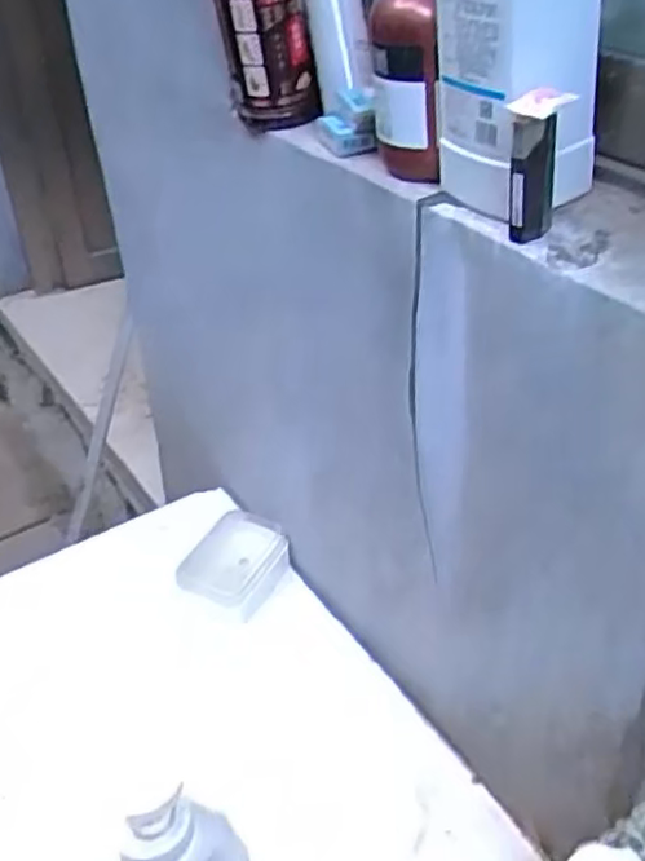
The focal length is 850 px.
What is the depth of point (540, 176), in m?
0.498
